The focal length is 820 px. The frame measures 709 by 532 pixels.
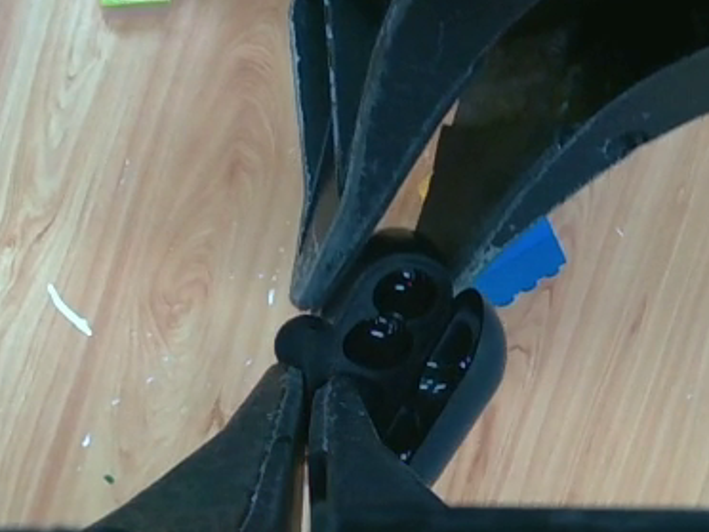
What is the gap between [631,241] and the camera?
1.678 ft

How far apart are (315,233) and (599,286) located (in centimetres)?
35.3

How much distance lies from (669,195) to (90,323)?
35.5cm

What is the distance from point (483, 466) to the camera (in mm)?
504

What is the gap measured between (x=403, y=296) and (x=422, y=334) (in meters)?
0.01

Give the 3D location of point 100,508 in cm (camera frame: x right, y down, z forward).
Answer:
(-13.9, 13.3, 44.2)

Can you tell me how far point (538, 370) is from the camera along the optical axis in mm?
506

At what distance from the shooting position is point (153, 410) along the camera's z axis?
0.44m

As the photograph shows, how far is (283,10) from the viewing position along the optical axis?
17.05 inches

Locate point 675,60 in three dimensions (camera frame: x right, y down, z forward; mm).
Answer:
(55, -35, 142)

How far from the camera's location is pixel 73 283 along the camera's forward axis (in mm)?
422

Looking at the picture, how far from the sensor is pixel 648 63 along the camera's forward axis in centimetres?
14.7

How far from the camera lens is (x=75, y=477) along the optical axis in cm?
43.6

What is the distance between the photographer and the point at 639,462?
53.7cm

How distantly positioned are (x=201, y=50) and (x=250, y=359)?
16.7 cm

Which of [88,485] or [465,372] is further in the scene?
[88,485]

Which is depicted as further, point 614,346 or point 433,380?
point 614,346

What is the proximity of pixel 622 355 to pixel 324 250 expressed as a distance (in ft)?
1.26

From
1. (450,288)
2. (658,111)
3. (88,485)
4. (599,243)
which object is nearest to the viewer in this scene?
(658,111)

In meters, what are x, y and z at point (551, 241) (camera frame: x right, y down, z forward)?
(0.110, -0.013, 0.461)

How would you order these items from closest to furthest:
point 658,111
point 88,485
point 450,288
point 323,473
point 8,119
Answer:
1. point 323,473
2. point 658,111
3. point 450,288
4. point 8,119
5. point 88,485

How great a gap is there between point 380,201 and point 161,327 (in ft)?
0.95

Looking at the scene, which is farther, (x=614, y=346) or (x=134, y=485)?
(x=614, y=346)
